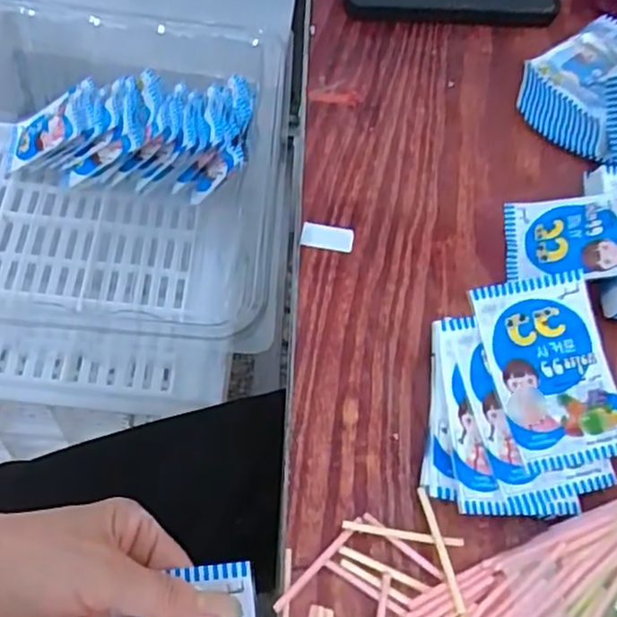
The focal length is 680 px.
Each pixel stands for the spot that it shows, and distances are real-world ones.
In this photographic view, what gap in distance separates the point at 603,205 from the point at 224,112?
1.175ft

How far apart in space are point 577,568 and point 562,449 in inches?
2.51

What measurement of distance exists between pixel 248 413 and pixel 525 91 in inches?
12.65

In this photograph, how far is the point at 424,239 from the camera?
44.2cm

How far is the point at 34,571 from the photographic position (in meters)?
0.258

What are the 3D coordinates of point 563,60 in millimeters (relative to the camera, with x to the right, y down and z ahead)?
(180, -176, 509)

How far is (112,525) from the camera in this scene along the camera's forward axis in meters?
0.292

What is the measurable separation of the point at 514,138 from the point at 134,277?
1.201 ft

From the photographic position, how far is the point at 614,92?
46.8 centimetres

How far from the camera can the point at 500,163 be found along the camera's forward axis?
18.74 inches

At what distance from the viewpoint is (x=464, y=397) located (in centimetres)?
36.8

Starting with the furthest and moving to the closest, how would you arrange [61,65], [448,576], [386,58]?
1. [61,65]
2. [386,58]
3. [448,576]

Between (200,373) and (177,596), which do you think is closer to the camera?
(177,596)

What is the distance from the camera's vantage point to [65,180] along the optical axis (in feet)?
2.265

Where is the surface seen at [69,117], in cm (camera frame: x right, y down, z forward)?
(-23.2, -18.6, 65.0)

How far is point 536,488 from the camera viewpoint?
1.175 feet

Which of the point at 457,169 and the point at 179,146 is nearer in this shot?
the point at 457,169

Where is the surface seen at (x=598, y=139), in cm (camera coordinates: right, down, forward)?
(19.6, -11.4, 48.5)

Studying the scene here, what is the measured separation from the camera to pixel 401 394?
0.389m

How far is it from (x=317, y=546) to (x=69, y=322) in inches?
14.70

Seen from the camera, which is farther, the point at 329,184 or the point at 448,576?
the point at 329,184

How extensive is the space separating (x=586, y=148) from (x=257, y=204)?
270 millimetres

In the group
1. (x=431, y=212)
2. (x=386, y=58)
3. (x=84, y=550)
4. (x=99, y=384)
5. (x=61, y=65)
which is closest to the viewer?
(x=84, y=550)
